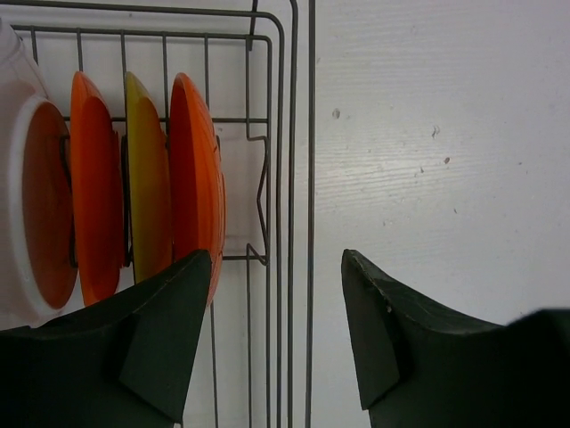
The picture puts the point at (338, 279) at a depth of 31.2 centimetres.
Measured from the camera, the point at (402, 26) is 27.9 centimetres away.
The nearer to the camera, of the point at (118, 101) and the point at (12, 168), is the point at (12, 168).
